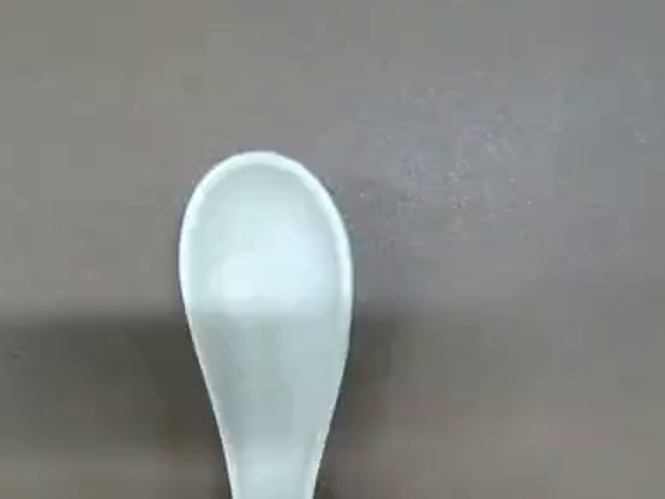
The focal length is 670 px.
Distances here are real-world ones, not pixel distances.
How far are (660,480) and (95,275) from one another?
0.454 feet

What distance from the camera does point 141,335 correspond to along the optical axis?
0.15 metres

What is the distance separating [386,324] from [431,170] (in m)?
0.04

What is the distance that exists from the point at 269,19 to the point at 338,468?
0.10m

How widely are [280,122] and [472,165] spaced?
0.04 m

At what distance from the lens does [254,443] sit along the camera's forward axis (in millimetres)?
140

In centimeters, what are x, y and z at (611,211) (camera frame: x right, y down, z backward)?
(6.3, -0.8, -15.3)

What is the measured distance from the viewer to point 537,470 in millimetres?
150

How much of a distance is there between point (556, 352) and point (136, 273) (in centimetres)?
9.7

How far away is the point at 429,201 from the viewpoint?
0.15m

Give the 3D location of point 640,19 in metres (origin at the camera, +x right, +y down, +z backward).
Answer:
(0.069, -0.051, -0.154)

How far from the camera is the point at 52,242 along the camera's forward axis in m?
0.15

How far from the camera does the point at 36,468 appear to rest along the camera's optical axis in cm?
14.6

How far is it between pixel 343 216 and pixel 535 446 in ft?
0.23

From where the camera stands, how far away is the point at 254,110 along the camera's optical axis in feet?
0.49

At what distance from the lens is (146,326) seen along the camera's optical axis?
148mm

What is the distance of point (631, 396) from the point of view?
0.15 m

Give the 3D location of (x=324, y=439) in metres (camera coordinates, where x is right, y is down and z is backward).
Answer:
(-0.002, 0.042, -0.144)
